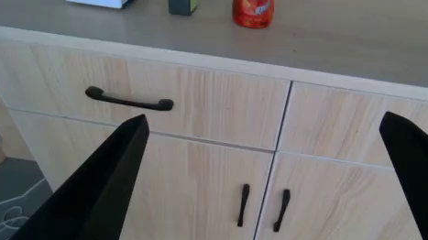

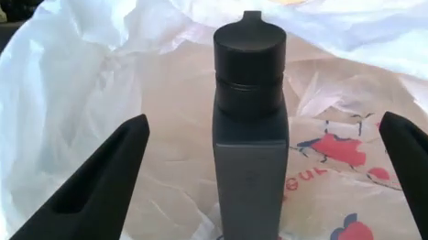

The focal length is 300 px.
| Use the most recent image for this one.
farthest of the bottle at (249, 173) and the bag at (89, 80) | the bag |
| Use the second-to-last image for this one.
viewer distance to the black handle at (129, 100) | 45.6 cm |
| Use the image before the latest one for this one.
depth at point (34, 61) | 44.9 cm |
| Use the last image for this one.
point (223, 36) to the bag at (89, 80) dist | 7.4 cm |
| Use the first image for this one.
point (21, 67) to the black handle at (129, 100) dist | 16.0 cm |
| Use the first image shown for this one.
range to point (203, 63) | 38.9 cm |
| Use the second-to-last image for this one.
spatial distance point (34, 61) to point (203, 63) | 24.6 cm |
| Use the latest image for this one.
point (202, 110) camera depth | 25.7 cm |
